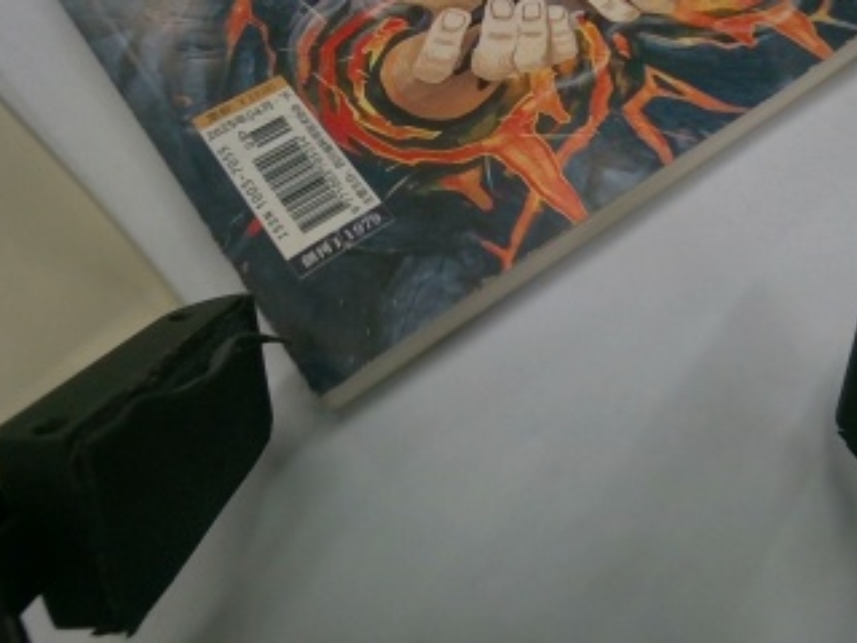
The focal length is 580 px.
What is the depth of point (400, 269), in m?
0.11
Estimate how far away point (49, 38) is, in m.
0.14
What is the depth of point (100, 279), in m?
0.11
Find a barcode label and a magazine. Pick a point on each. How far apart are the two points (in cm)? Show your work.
Barcode label: pixel (290, 172), depth ≈ 11.7 cm
Magazine: pixel (486, 148), depth ≈ 12.0 cm
Difference in the image plane ≈ 4.0 cm
Depth difference = 12.0 − 11.7 = 0.3 cm
Total distance = √(difference in the image plane² + depth difference²) = √(4.0² + 0.3²) = 4.0 cm
